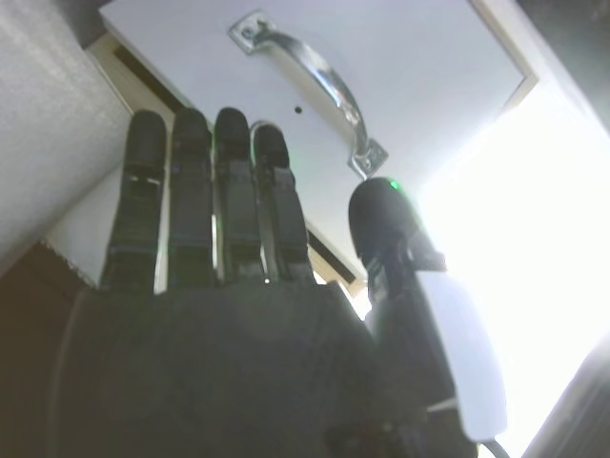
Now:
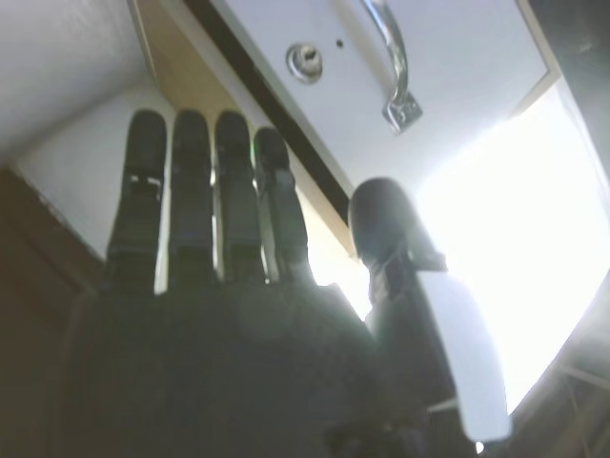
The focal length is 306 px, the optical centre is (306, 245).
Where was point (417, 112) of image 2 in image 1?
[383, 155]
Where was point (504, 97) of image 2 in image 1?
[478, 117]
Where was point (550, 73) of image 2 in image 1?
[528, 79]
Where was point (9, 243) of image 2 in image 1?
[50, 299]
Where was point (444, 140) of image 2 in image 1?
[418, 174]
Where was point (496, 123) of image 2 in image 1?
[471, 145]
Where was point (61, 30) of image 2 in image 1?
[61, 131]
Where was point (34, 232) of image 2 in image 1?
[71, 287]
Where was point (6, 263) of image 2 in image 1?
[50, 317]
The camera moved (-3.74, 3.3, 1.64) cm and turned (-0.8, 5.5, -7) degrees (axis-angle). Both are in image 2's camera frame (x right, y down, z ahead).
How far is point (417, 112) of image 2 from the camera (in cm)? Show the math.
Same point in image 1: (383, 155)
Lens distortion: small
With the camera's turn undone = (383, 155) rotated by (0.8, -5.5, 7) degrees = (363, 160)
Shift in x = 363 - 417 = -54 px
Pixels from centre = 363 - 306 = 57 px
Depth = (focal length * move right - pixels from centre * move ahead) / shift = (306 * (-3.74) - 57 * 1.64) / (-54) = (-1144.44 - 93.48) / (-54) = -1237.92 / (-54) = 22.9 cm
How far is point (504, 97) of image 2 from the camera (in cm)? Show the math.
Same point in image 1: (478, 117)
Lens distortion: too large to triangulate
Depth: about 27.0 cm
